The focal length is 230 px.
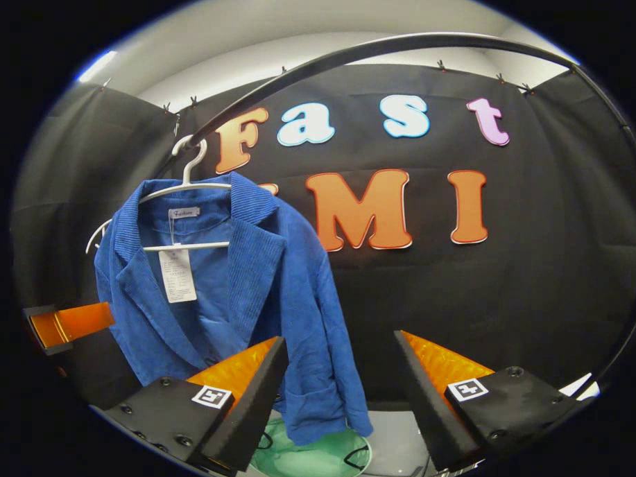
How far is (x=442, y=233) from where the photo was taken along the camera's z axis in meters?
0.760

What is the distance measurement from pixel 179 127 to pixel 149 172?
33.5 centimetres

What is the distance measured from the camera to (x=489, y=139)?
66.0 cm

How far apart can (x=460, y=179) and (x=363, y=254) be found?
52.4cm

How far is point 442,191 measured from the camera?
0.746m

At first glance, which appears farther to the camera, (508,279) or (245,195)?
(508,279)

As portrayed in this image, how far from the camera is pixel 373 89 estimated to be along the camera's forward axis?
790mm

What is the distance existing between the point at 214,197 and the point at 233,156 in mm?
744

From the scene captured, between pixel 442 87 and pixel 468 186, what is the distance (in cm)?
58.8

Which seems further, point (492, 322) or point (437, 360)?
point (492, 322)

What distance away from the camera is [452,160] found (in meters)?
0.723

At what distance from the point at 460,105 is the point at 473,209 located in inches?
21.94

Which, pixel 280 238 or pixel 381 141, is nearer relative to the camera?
pixel 280 238

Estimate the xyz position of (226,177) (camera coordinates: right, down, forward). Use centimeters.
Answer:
(-15.2, -11.3, 33.3)

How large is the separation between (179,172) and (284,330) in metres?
1.078

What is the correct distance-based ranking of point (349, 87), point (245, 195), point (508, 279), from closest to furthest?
point (245, 195) < point (508, 279) < point (349, 87)

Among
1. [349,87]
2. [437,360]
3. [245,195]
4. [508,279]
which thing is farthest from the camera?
[349,87]

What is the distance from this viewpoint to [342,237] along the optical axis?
85.4 cm

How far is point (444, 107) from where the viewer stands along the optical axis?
705mm

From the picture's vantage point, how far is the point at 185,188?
0.303 m

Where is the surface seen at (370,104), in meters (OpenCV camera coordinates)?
(0.219, -0.673, 0.797)

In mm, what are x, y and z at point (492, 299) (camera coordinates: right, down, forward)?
(749, 300, 710)

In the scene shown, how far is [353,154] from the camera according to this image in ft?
2.709
